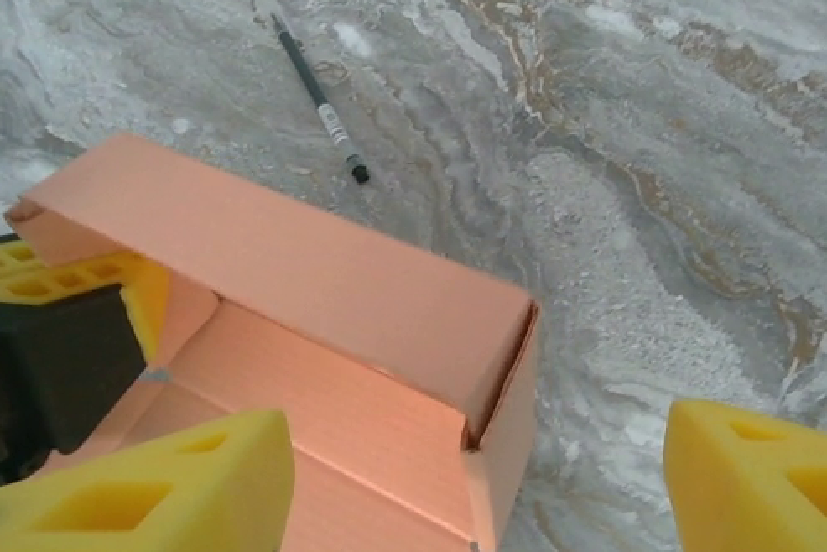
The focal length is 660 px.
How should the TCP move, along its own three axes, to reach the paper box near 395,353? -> Left: 0.7 inches, down: 1.1 inches, forward: 2.1 inches.
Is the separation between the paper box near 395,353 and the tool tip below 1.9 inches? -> No.
